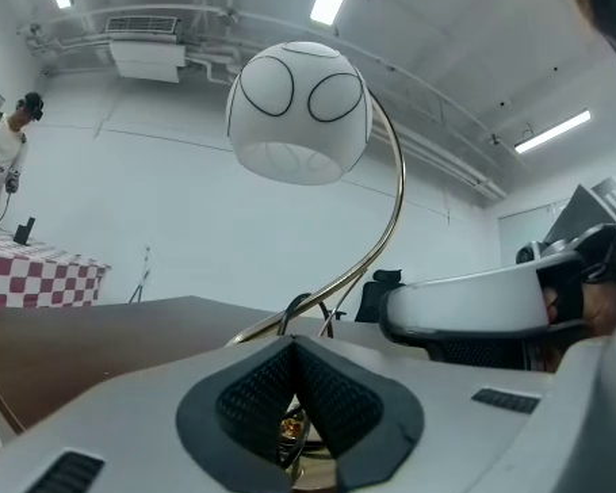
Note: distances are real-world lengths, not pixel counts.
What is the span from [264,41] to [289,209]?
77.18 inches

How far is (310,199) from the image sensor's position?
2155 mm

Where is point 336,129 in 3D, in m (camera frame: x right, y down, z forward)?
(0.019, -0.073, 0.116)

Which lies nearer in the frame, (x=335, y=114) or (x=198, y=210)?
(x=335, y=114)

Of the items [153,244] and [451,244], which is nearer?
[153,244]

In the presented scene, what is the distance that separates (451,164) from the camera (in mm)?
2432

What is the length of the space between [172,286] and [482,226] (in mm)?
4865

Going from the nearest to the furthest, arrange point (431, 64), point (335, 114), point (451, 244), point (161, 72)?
1. point (335, 114)
2. point (161, 72)
3. point (431, 64)
4. point (451, 244)

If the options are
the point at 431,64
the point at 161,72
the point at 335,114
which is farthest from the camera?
the point at 431,64

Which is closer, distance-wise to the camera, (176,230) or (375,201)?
(176,230)

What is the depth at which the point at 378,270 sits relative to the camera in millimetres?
2236

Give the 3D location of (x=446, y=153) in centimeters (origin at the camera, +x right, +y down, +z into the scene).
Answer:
(181.6, -117.2, 223.2)

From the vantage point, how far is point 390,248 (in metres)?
2.41

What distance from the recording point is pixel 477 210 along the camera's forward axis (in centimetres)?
322.6

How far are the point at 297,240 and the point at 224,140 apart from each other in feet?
4.40

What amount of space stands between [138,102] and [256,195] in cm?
189.2

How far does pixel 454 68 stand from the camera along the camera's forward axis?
178.3 cm

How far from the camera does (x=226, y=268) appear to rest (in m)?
1.82

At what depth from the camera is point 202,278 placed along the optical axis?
1744mm

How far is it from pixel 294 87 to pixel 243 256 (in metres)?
1.89

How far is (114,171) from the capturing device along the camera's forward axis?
149.8 centimetres

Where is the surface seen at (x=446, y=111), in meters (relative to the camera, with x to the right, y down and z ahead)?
(2.059, -1.925, 2.320)

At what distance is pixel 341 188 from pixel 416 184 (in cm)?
127.8
